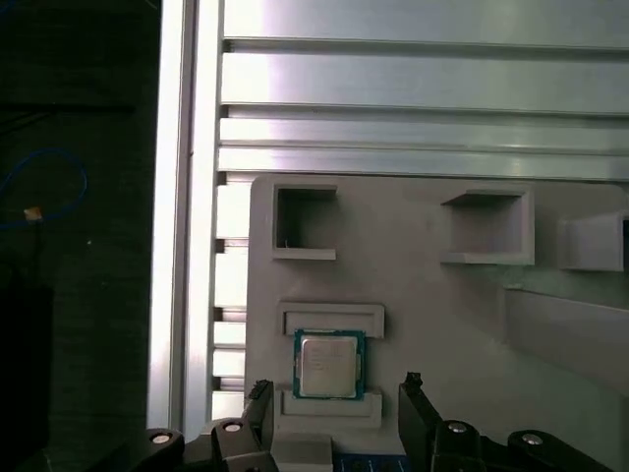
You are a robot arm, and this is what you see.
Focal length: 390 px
From the camera, how far is the cpu at (329,364) (cm)?
Roughly 20.6cm.
what depth is the spot at (266,330) at
Measure in cm.
Roughly 22.0cm.
Estimate depth: the grey tray at (413,265). Measure in cm.
Roughly 22.1cm.
Quick one: depth of the spot at (84,81) (cm)?
Roughly 110.1cm.
Which is the more faraway one, the spot at (97,217) or the spot at (498,194)?
The spot at (97,217).
